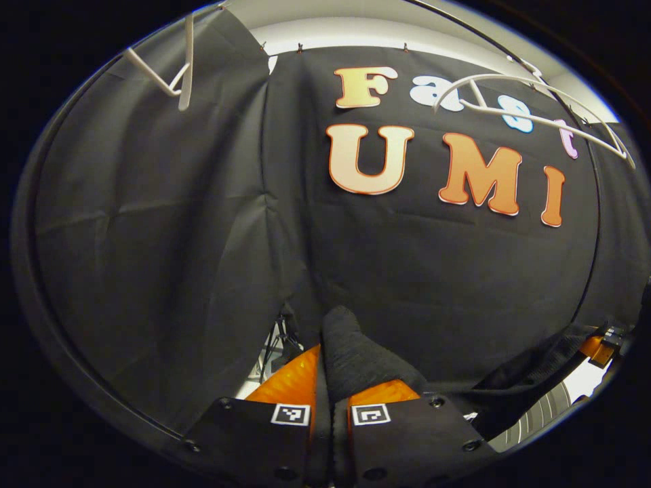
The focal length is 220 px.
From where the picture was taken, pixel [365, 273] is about 88.5 centimetres away.
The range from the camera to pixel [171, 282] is 49.5 centimetres.
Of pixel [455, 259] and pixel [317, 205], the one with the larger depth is pixel [317, 205].
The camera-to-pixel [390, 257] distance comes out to 82.0 centimetres.
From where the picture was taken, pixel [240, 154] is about 69.2 centimetres away.
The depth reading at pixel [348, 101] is 69.2 centimetres.
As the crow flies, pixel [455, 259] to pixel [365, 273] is 37.4 centimetres.
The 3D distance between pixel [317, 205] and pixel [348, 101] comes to 52.4 centimetres.
